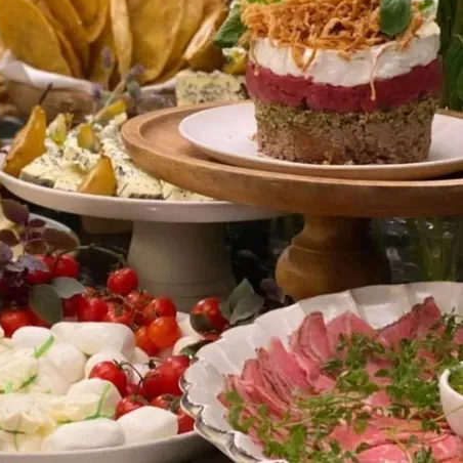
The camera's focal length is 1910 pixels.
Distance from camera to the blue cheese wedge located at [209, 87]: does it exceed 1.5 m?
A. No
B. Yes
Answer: B
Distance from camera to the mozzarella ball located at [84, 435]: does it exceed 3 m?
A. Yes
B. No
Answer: B
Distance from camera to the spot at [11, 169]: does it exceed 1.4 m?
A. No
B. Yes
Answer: B
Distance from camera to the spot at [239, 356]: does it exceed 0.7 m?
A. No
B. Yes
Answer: B
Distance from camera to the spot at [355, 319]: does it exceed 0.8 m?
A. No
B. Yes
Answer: B
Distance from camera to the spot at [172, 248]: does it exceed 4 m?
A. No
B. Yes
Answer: A
